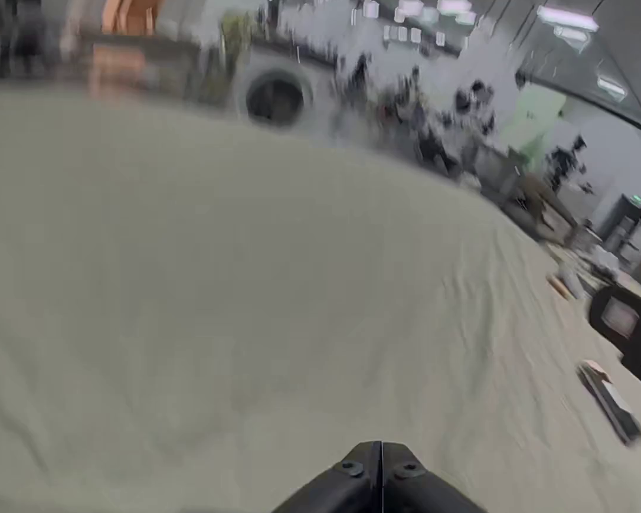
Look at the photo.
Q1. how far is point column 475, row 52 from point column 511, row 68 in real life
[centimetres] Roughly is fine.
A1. 94 centimetres

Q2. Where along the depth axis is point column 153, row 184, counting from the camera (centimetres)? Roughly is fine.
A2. 47 centimetres

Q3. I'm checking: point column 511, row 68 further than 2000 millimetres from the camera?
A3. yes

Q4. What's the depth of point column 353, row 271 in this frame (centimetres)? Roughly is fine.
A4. 46 centimetres

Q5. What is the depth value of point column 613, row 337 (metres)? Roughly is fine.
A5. 0.15 metres

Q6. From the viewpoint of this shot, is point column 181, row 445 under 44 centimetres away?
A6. yes

